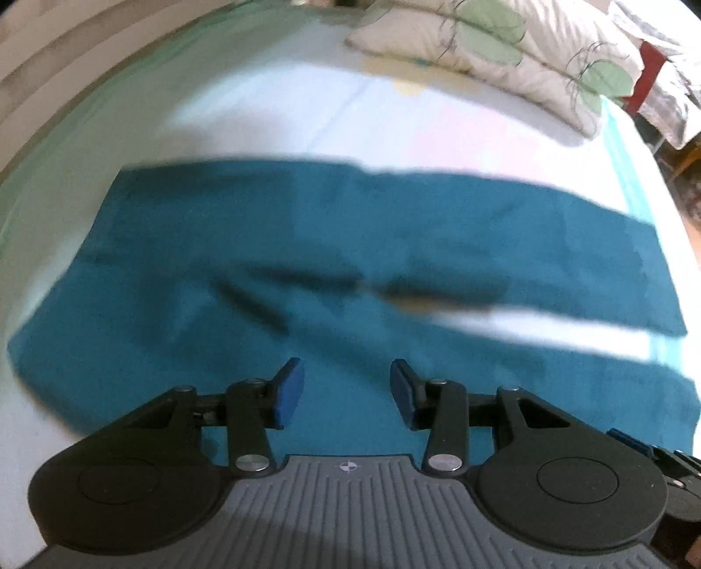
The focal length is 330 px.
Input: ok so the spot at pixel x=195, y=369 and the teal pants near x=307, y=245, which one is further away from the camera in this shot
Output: The teal pants near x=307, y=245
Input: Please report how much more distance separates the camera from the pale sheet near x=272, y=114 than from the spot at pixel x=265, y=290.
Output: 15.0 cm
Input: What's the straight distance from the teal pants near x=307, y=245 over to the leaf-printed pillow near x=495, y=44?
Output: 56.0 cm
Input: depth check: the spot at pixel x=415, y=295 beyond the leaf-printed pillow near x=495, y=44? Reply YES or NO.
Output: NO
